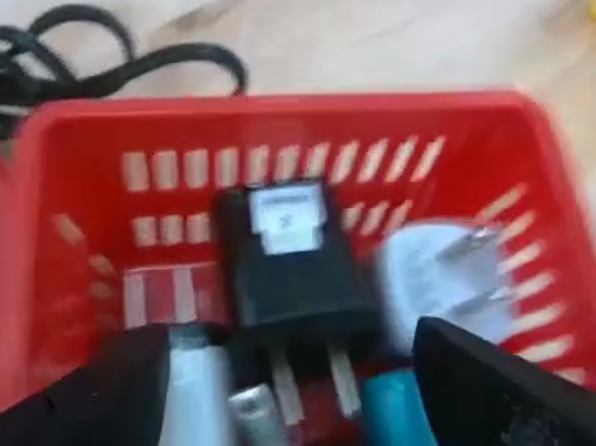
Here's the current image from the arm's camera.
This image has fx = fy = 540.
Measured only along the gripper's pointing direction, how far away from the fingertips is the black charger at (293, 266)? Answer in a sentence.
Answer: Depth-wise, along the approach, the black charger at (293, 266) lies in front of the fingers by 10 millimeters.
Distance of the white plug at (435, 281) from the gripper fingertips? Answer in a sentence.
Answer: Measured at the fingertips, my distance to the white plug at (435, 281) is 34 millimeters.
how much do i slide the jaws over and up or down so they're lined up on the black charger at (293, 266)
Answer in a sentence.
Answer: Centering the claw on the black charger at (293, 266) means moving it 1 millimeter to the left and 12 millimeters up.
